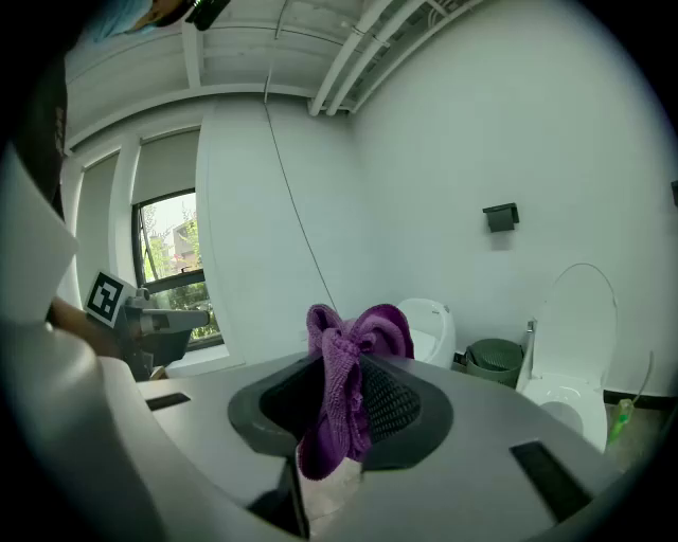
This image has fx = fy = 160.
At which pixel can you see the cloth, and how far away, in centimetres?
[344, 393], 8 cm
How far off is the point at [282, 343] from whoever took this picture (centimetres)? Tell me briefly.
Roughly 122 cm.
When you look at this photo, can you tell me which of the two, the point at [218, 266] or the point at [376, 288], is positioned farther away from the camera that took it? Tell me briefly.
It would be the point at [376, 288].
